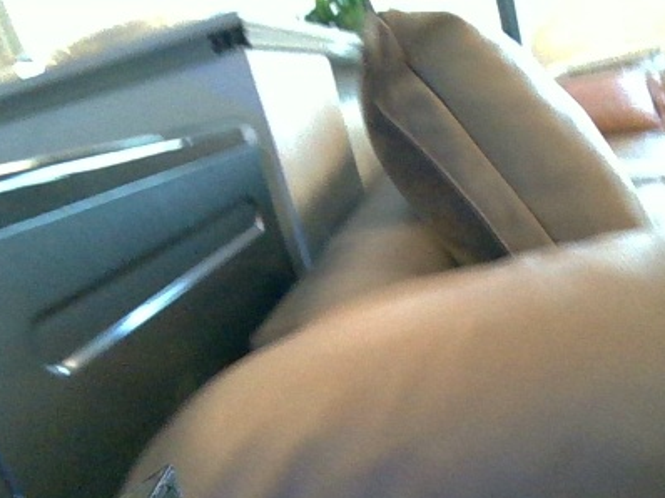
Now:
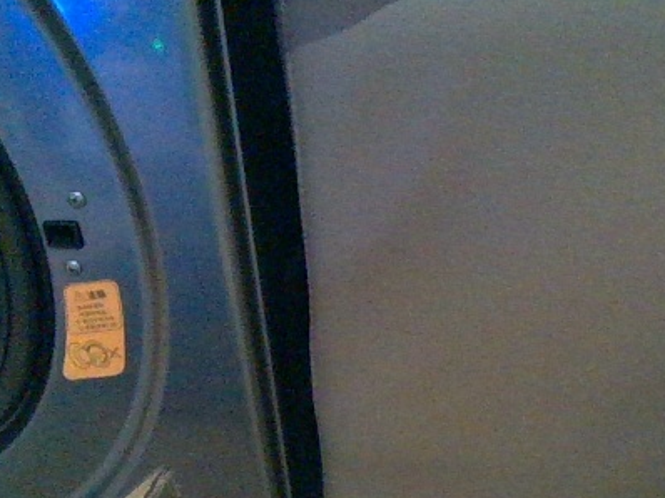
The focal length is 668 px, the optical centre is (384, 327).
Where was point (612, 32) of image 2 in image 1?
out of view
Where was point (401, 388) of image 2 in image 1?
out of view
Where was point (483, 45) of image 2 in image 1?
out of view
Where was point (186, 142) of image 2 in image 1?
out of view
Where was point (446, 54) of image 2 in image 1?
out of view
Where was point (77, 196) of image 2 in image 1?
out of view
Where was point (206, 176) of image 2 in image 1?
out of view
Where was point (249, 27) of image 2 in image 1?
out of view
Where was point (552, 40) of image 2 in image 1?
out of view
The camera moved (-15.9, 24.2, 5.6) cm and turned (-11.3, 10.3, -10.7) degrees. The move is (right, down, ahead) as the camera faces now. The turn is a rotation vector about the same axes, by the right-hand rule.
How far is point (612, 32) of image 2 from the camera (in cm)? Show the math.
In image 1: out of view, so can't triangulate
Estimated depth ≈ 25.7 cm
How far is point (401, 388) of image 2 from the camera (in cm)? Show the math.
In image 1: out of view, so can't triangulate
Estimated depth ≈ 35.8 cm
